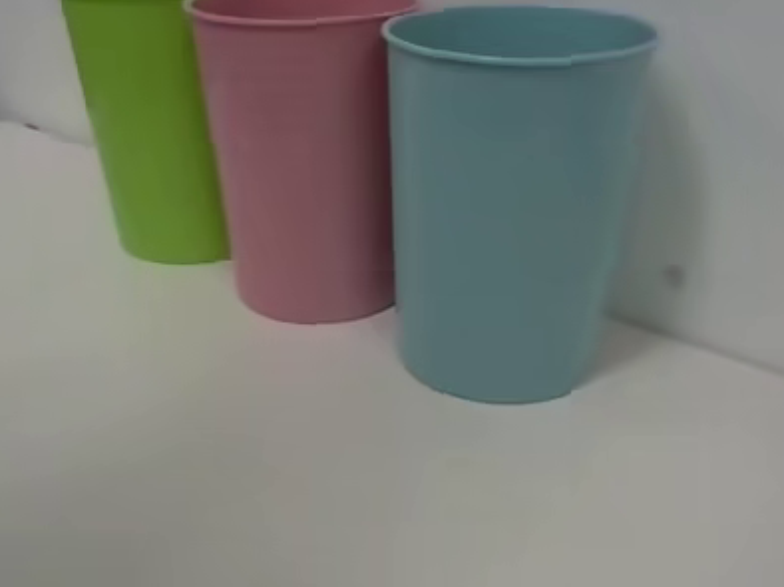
Operator: What's the actual width across the light blue bin seen at (516, 221)? Answer in cm.
Robot: 14.9cm
Operator: What would the light blue bin seen at (516, 221) measure tip to tip? Answer in cm.
Robot: 26.5cm
Operator: What's the distance from my viewpoint to the pink bin seen at (305, 162)? Answer in cm.
Robot: 54.1cm
